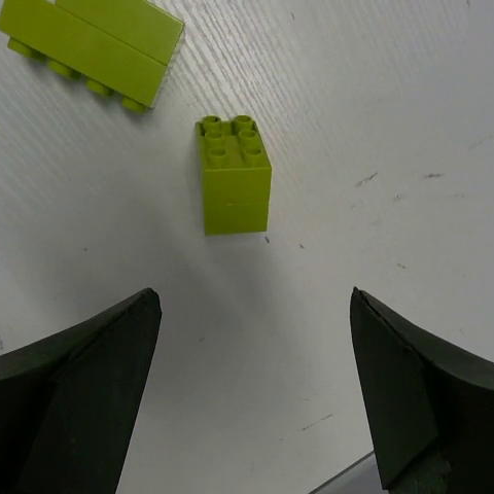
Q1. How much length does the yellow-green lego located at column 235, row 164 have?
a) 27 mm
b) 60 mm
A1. b)

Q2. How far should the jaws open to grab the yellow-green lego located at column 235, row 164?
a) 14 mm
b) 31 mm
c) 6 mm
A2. b)

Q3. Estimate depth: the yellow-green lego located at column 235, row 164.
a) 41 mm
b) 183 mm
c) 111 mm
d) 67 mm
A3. b)

